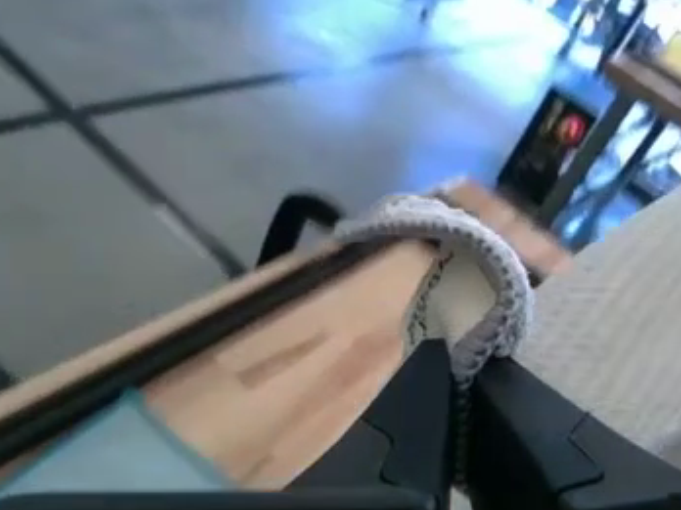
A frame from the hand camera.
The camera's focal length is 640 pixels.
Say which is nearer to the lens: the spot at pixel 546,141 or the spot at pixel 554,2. the spot at pixel 546,141
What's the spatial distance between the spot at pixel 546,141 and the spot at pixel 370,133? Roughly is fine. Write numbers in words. seventy-four centimetres
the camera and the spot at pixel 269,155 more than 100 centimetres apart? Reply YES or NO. YES
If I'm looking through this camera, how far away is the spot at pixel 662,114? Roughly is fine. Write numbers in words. one hundred sixty-six centimetres
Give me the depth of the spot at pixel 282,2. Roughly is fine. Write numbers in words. three hundred thirty-four centimetres
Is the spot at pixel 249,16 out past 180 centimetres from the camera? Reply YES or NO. YES
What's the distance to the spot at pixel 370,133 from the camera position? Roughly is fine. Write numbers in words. two hundred sixty-four centimetres
